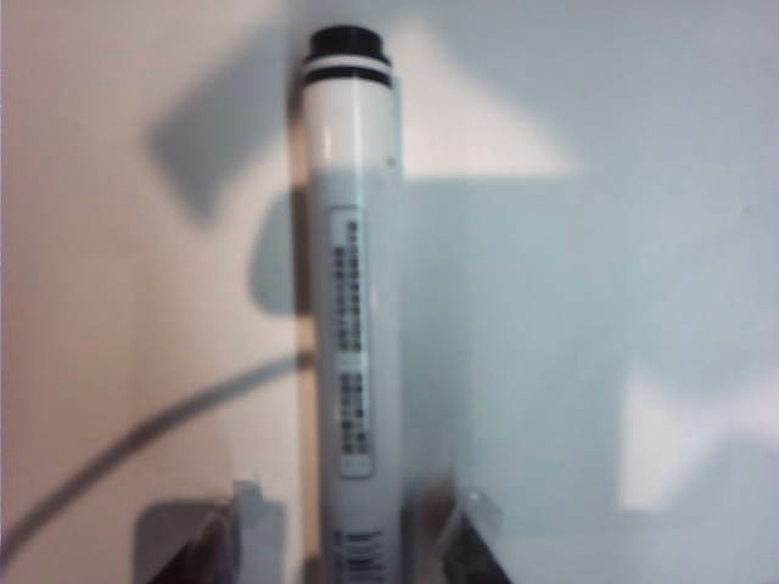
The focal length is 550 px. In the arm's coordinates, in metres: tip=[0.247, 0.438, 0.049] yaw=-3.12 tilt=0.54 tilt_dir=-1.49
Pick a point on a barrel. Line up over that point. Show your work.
Barrel: at (356, 365)
Going straight down, the gripper lands at: (344, 505)
Error right in the picture ≈ 0.003 m
Error up in the picture ≈ 0.026 m
Picture right, in the arm's axes = (cos(yaw), sin(yaw)) = (cos(-3.12), sin(-3.12)) = (-1.000, -0.022)
Picture up, in the arm's axes = (-sin(yaw), cos(yaw)) = (0.022, -1.000)
Move = error right × picture right + error up × picture up = 0.003 × (-1.000, -0.022) + 0.026 × (0.022, -1.000) = (-0.002, -0.026) m
Goal = tip + move = (0.247, 0.438) + (-0.002, -0.026) = (0.245, 0.412) m
Distance to move = √((-0.002)² + (-0.026)²) = 0.026 m
Already lined up (within 0.02 m)? 0.026 ≥ 0.02, so no
